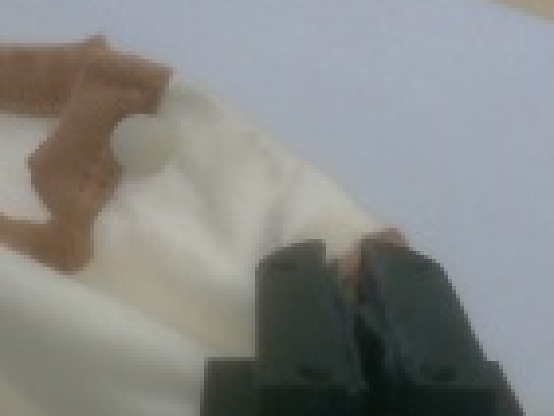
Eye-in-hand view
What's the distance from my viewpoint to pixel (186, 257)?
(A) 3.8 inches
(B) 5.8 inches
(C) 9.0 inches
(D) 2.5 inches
B
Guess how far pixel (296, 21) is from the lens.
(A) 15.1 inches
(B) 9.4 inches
A
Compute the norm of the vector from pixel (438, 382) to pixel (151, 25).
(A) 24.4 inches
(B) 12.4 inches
B
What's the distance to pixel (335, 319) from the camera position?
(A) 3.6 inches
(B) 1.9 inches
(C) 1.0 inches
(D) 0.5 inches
A
